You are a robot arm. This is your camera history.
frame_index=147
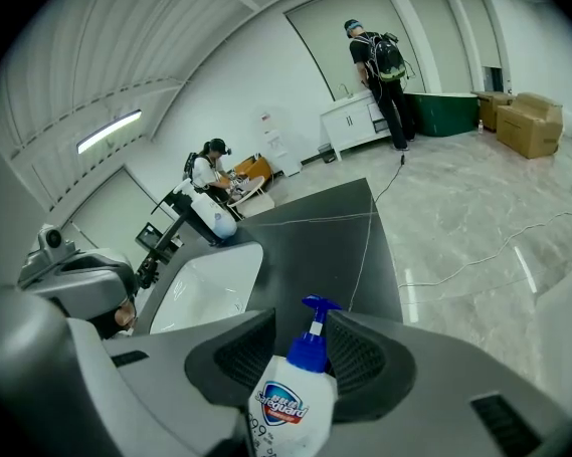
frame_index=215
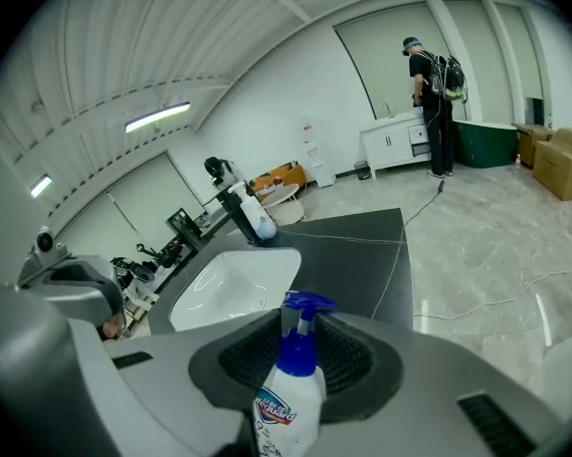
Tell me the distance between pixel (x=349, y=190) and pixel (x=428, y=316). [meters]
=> 1.97
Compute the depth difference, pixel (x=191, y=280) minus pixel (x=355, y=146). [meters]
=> -1.79
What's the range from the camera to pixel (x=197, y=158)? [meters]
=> 3.58
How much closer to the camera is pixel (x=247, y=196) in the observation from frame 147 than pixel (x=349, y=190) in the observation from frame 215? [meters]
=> 0.41
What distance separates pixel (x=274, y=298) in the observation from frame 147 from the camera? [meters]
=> 0.18
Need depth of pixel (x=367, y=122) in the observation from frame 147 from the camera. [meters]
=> 1.67
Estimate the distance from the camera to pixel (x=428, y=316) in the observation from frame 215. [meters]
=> 0.56
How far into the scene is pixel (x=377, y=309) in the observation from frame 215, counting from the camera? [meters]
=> 0.15
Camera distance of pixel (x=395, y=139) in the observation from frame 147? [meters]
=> 1.49
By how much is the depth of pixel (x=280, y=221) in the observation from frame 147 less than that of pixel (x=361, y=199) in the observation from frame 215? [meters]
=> 1.53
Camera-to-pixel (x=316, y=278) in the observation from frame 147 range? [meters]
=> 0.17
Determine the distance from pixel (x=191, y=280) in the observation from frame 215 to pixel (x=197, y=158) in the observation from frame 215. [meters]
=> 4.19
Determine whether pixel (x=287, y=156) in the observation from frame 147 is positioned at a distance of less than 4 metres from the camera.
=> Yes.
